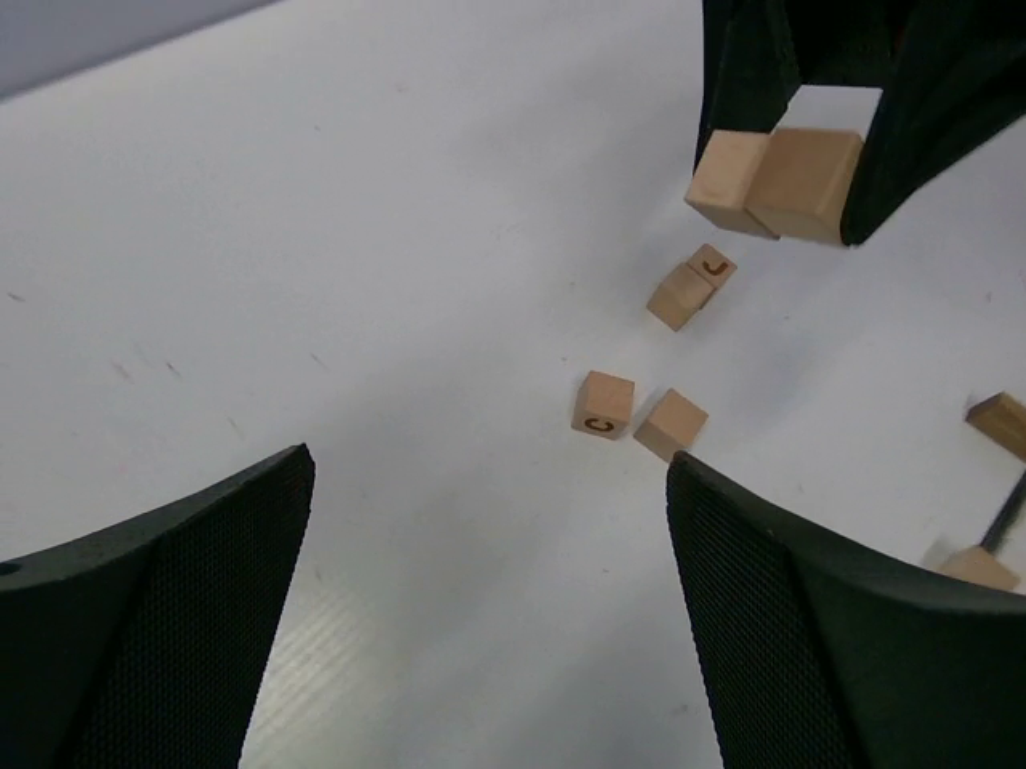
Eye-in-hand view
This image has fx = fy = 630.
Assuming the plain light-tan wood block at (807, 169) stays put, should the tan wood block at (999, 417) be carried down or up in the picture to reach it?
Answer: Up.
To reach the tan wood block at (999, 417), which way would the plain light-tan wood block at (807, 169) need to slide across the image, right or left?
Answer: Right.
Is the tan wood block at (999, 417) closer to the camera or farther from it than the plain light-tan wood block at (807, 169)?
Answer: Farther.
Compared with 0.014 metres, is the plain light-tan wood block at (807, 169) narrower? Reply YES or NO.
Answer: NO.
